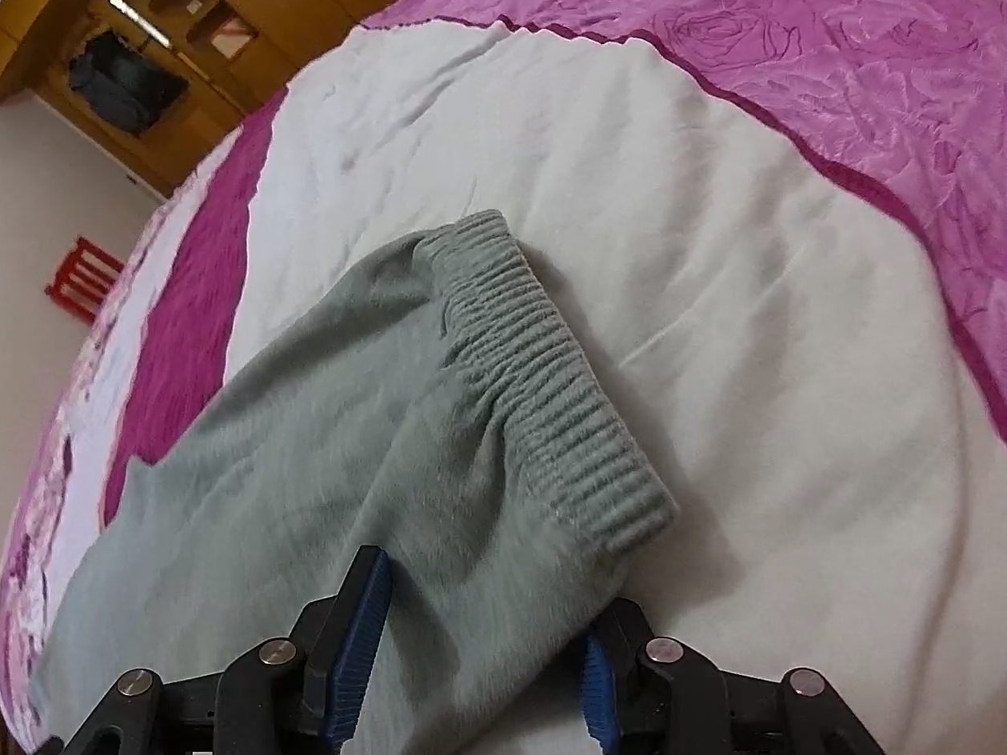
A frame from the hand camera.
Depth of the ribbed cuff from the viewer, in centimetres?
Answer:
10.1 cm
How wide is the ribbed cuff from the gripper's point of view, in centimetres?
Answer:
2.4 cm
